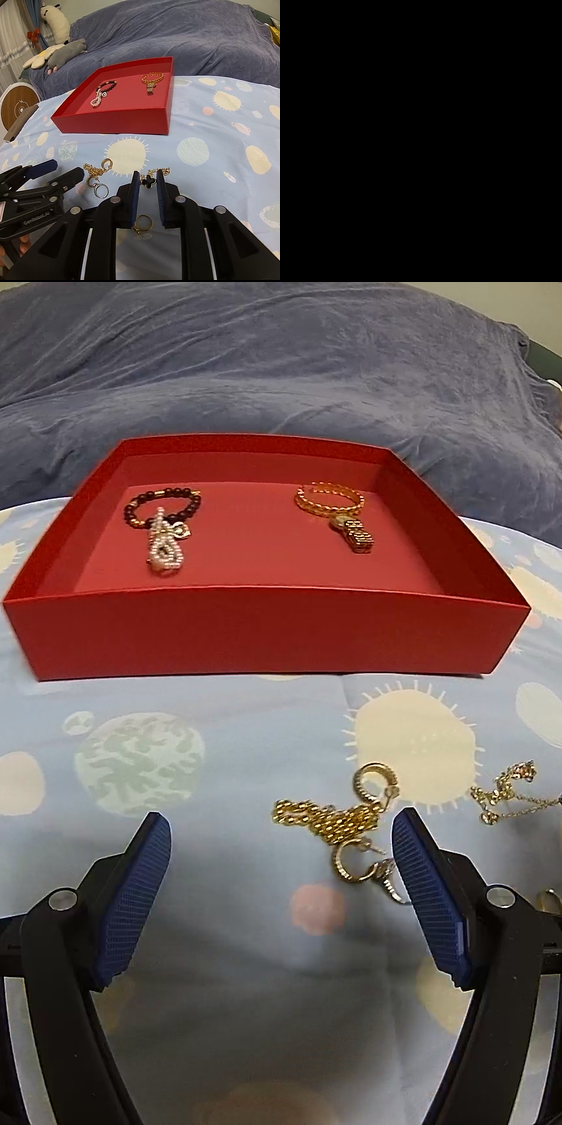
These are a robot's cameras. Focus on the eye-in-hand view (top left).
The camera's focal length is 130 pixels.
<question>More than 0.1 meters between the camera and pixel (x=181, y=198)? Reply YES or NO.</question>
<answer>NO</answer>
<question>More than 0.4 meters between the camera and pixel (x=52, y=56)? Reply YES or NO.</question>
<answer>YES</answer>
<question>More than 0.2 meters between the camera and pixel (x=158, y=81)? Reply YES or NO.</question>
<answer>YES</answer>
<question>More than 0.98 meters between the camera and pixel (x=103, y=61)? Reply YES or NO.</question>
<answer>NO</answer>
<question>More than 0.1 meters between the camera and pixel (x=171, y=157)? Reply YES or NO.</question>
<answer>YES</answer>
